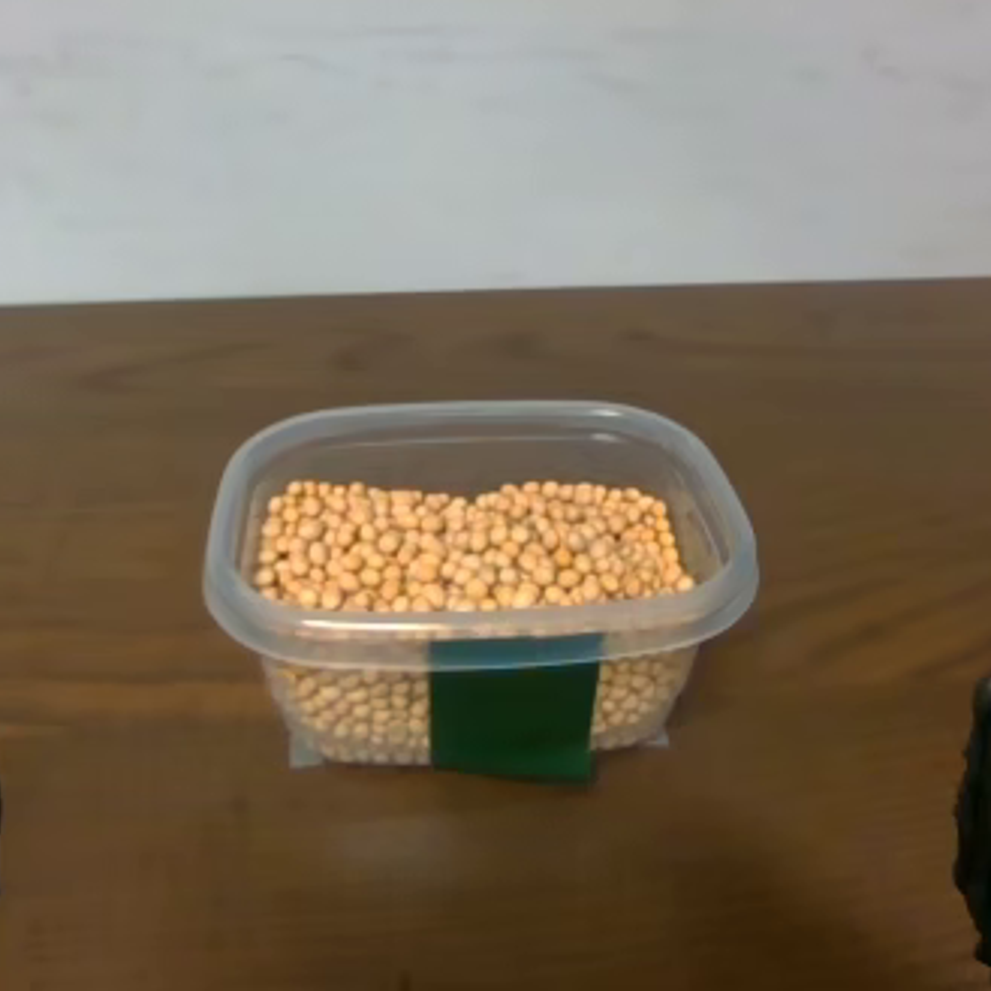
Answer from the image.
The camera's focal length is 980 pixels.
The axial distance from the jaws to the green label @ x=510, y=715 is 148 millimetres.
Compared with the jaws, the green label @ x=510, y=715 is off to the right.
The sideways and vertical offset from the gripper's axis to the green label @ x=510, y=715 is 15 millimetres to the right and 114 millimetres down.
